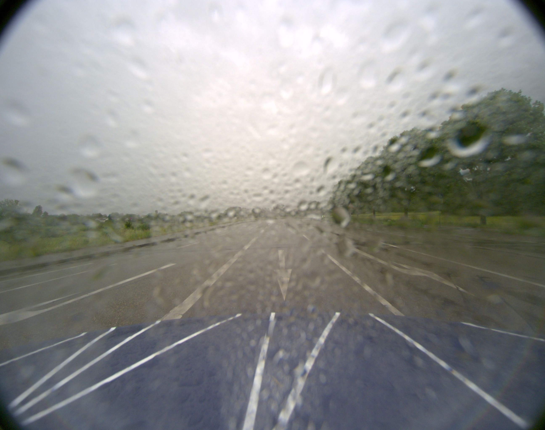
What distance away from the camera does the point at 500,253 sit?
23.8 ft

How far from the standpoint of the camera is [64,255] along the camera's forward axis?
31.4ft

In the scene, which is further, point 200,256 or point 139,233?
point 139,233

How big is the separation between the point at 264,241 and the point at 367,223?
1865cm

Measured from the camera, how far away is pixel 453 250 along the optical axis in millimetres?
7838

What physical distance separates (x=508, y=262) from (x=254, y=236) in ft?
41.0

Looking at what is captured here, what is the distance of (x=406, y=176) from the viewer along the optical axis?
2325 centimetres

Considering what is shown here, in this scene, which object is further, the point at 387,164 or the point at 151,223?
the point at 151,223

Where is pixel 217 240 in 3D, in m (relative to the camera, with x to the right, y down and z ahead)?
(-3.98, 1.67, 13.61)

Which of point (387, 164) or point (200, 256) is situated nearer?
point (200, 256)

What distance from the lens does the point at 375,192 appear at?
35.4 metres

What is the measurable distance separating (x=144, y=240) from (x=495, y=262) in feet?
61.9

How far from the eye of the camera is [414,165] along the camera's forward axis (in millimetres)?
22373

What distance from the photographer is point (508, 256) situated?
22.5 ft

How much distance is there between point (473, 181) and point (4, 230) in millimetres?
57278

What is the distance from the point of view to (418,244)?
31.7 feet

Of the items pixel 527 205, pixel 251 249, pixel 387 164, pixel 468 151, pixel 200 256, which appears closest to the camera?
pixel 200 256

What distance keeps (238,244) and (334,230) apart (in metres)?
10.1

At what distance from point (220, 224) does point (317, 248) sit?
26260 millimetres

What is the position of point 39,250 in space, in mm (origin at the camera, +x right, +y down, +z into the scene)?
(-12525, 1762, 10238)

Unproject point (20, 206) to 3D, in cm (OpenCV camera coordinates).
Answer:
(-3775, -153, 2853)

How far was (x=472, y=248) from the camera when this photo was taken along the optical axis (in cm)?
828

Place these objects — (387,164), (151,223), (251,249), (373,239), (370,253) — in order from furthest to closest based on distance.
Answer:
1. (151,223)
2. (387,164)
3. (373,239)
4. (251,249)
5. (370,253)
